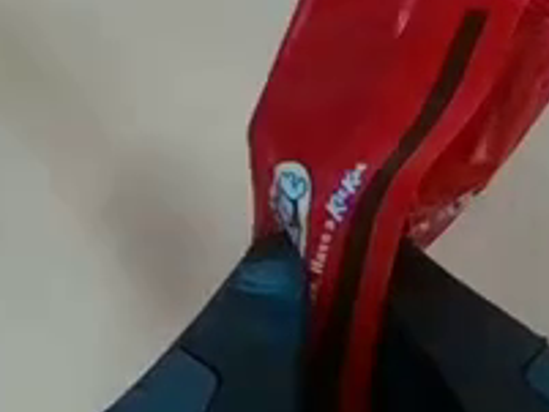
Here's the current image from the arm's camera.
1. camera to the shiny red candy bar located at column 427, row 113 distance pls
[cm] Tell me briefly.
The depth of the shiny red candy bar located at column 427, row 113 is 8.9 cm.
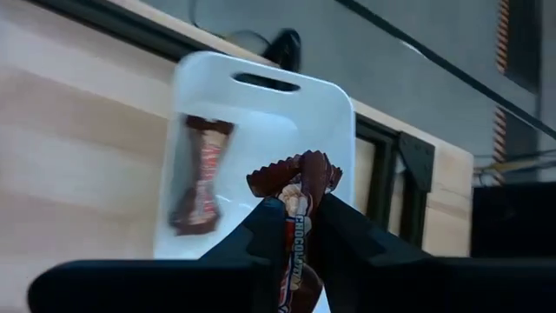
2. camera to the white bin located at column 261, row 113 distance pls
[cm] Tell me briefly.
The depth of the white bin located at column 261, row 113 is 26.9 cm.
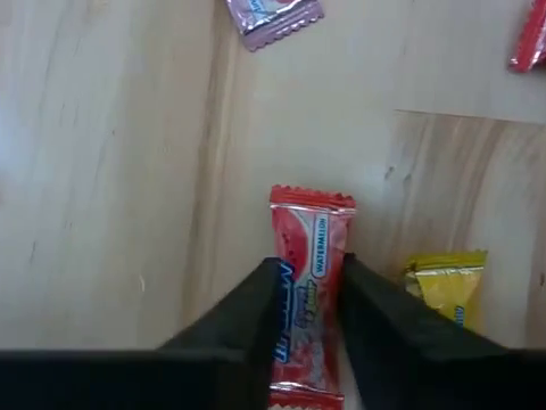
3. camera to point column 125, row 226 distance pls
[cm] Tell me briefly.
The depth of point column 125, row 226 is 11.9 cm.
